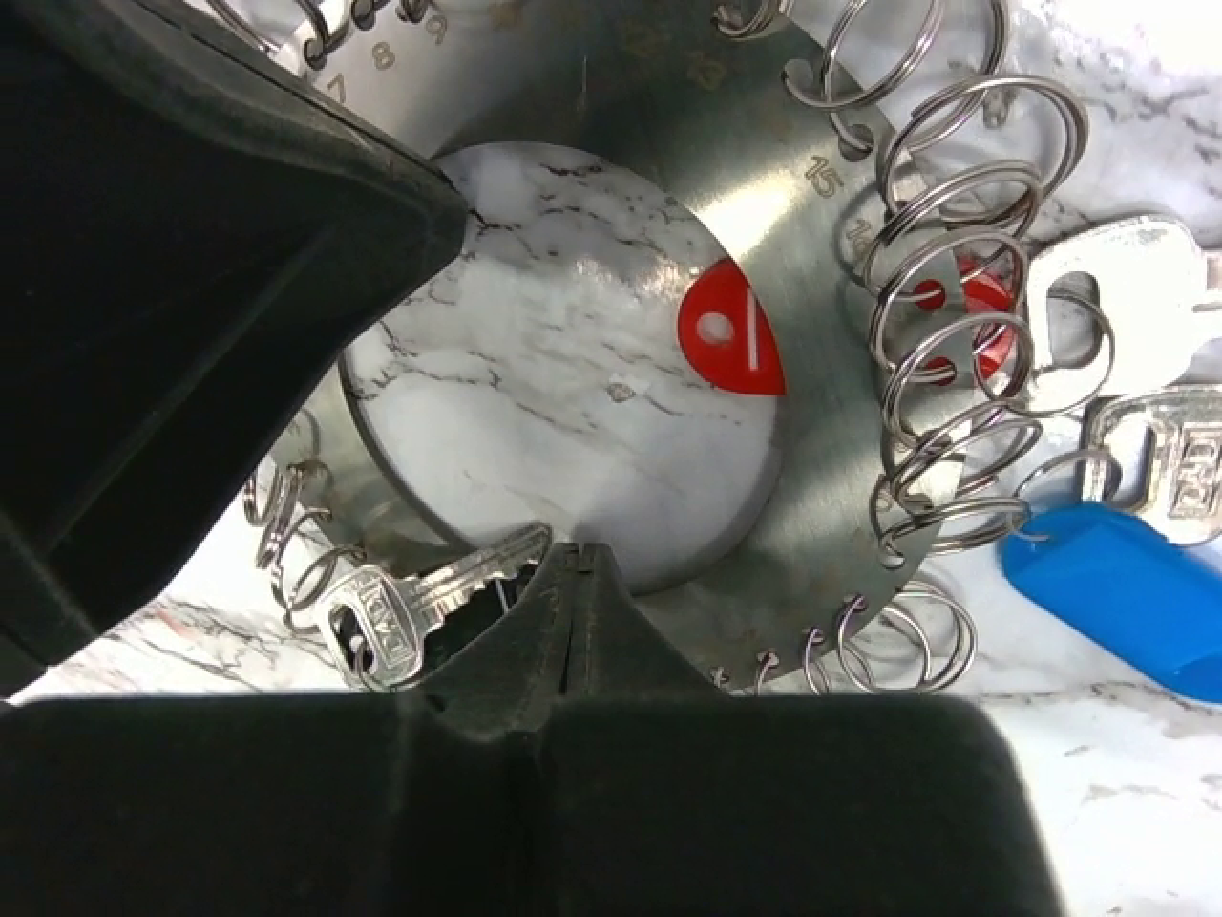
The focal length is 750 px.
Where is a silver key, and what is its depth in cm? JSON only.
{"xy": [396, 612], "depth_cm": 14.7}
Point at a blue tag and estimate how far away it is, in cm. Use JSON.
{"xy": [1100, 568], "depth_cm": 11.6}
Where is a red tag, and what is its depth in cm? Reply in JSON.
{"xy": [728, 342], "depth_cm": 12.0}
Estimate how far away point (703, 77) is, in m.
0.102
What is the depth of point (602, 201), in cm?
11.7
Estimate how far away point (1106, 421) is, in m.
0.110
